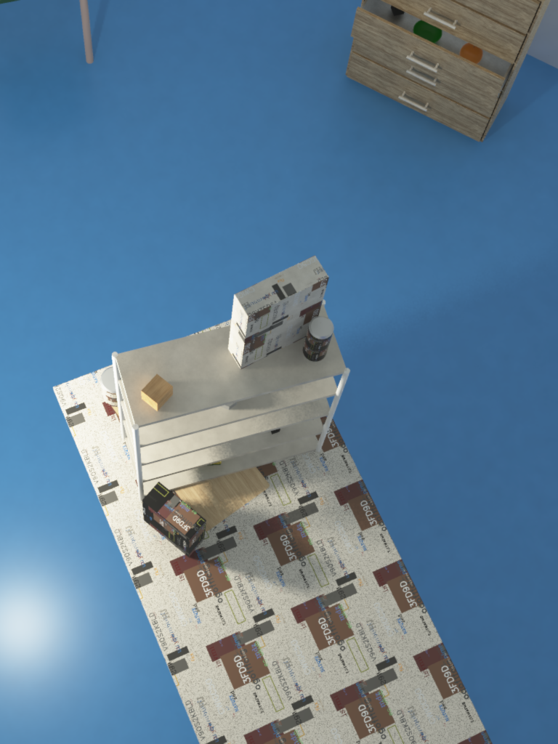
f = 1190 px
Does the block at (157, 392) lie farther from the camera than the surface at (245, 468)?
No.
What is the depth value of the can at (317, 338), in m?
2.50 metres.
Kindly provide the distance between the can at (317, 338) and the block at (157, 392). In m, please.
0.36 metres.
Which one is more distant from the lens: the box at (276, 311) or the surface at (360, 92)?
The surface at (360, 92).
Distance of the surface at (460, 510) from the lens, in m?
4.00 metres.
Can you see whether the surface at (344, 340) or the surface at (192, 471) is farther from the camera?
The surface at (344, 340).
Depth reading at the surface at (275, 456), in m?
3.11 metres.
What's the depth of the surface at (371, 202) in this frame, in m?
4.41 metres.
